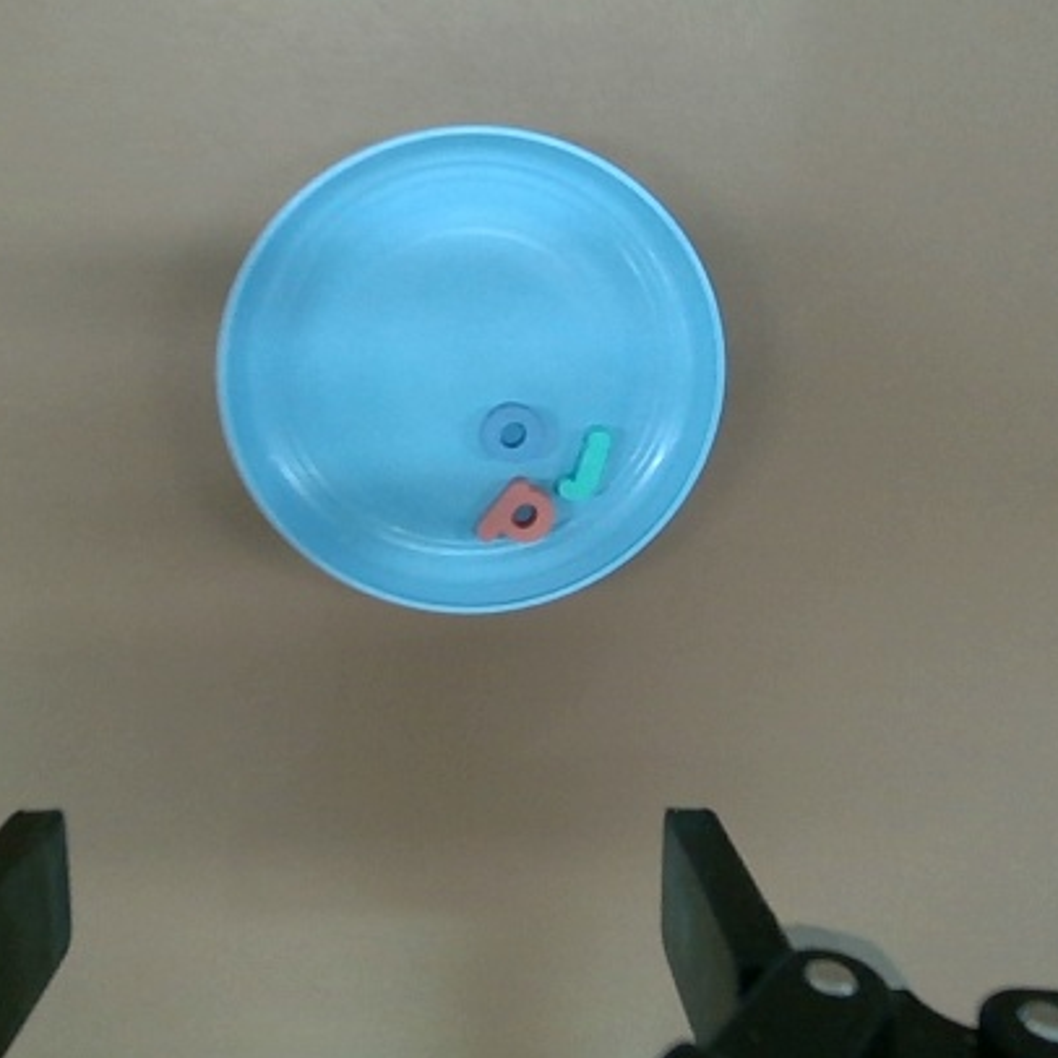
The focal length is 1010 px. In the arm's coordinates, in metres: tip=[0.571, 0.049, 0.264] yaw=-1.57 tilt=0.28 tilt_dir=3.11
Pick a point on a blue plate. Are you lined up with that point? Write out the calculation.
Blue plate: at (472, 347)
Where the gripper would land: (410, 365)
Error right in the image ≈ 0.026 m
Error up in the image ≈ 0.006 m
Image right, in the arm's axes = (cos(yaw), sin(yaw)) = (cos(-1.57), sin(-1.57)) = (0.001, -1.000)
Image up, in the arm's axes = (-sin(yaw), cos(yaw)) = (1.000, 0.001)
Move = error right · image right + error up · image up = 0.026 · (0.001, -1.000) + 0.006 · (1.000, 0.001) = (0.006, -0.026) m
New position = tip + move = (0.571, 0.049) + (0.006, -0.026) = (0.577, 0.023) m
Distance to move = √(0.006² + (-0.026)²) = 0.027 m
Lined up (within 0.02 m)? 0.027 ≥ 0.02, so no
